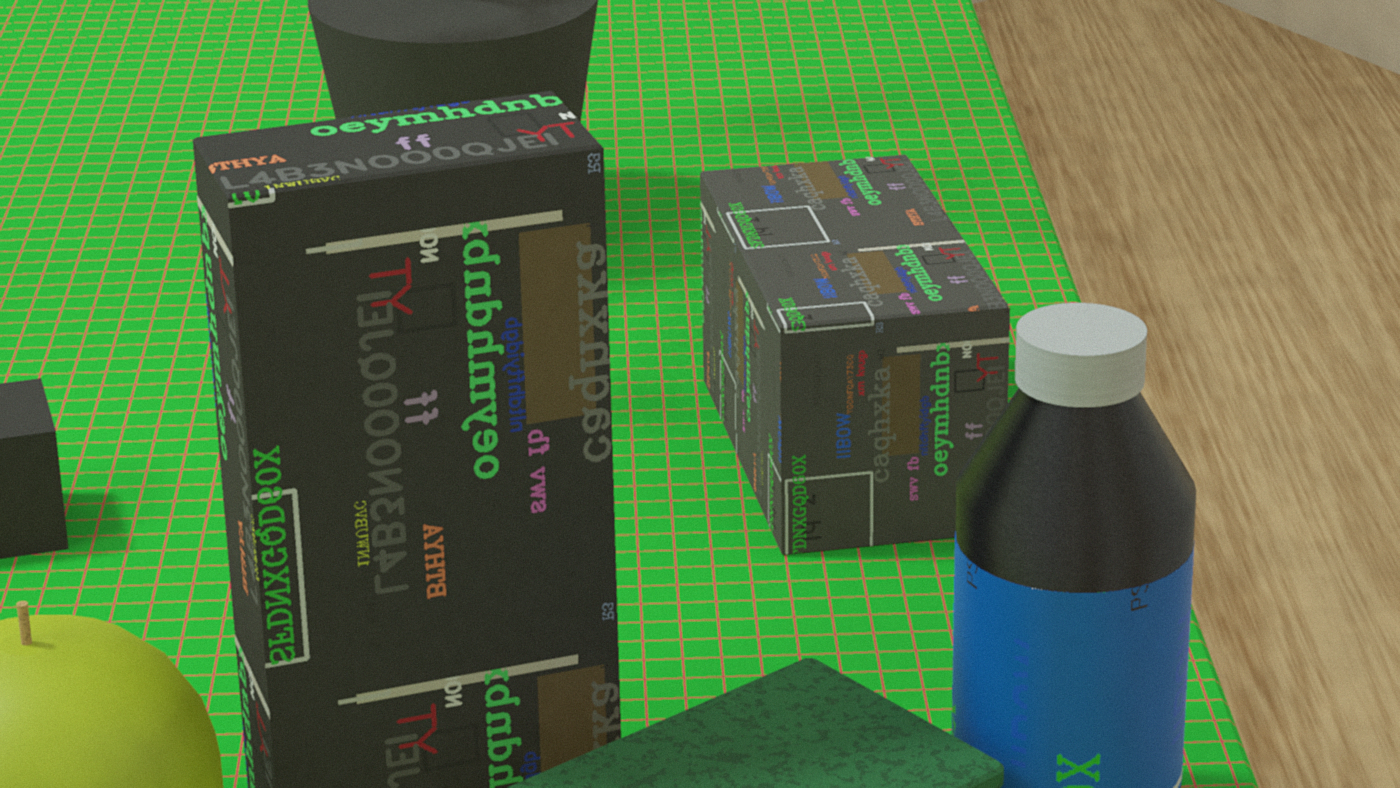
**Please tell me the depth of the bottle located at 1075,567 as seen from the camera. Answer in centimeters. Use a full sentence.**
The z-distance from the camera to the bottle located at 1075,567 is 76.8 cm.

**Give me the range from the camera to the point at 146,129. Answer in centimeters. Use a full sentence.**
Along the camera's viewing axis, the point at 146,129 is 128.8 cm out.

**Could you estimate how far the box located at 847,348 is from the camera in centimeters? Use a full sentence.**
The camera is separated from the box located at 847,348 by 93.6 cm.

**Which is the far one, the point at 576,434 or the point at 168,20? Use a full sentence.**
Of the point at 576,434 and the point at 168,20, the camera is farther from the point at 168,20.

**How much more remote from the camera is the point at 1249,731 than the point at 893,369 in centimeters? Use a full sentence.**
Behind the point at 893,369, at a greater camera distance, sits the point at 1249,731, by 172.2 cm.

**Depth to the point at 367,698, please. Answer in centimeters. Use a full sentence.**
The point at 367,698 lies at roughly 79.9 cm from the camera.

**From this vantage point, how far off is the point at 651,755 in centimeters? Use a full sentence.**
The estimated depth of the point at 651,755 from the camera is 79.3 cm.

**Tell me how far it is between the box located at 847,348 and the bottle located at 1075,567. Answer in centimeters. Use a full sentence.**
As the crow flies, the box located at 847,348 to the bottle located at 1075,567 is 18.2 cm.

